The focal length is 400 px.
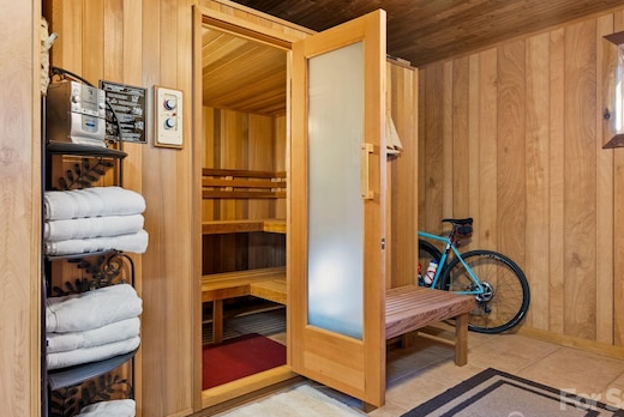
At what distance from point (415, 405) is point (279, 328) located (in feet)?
5.27

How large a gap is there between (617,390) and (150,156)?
2982 millimetres

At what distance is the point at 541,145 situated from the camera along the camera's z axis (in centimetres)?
328

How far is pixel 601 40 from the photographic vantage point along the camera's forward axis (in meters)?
2.95

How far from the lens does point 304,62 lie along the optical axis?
2430mm

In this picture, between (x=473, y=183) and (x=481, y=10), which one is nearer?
(x=481, y=10)

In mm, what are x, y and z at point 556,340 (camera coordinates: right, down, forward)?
(1926, 1047, 3232)

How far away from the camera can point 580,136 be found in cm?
309

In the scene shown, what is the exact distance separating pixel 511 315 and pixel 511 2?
8.13ft

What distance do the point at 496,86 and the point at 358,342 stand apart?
8.58 feet

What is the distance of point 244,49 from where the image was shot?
2896mm

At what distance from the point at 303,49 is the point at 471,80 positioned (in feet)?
6.47

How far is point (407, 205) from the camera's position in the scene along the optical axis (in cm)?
313

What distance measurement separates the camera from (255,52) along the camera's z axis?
2.95 metres

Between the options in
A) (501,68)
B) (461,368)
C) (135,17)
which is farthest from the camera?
(501,68)

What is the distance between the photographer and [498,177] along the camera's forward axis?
3533 mm

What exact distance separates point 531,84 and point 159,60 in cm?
292

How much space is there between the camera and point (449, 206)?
3.87 m

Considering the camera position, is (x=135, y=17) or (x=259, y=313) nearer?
(x=135, y=17)

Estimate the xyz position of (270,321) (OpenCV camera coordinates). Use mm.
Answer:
(-400, 1082, 3819)

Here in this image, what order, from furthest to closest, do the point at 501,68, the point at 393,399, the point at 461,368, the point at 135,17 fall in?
1. the point at 501,68
2. the point at 461,368
3. the point at 393,399
4. the point at 135,17

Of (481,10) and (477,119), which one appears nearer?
(481,10)

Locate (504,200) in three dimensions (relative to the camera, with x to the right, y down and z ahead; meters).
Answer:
(1.66, -0.07, 3.50)
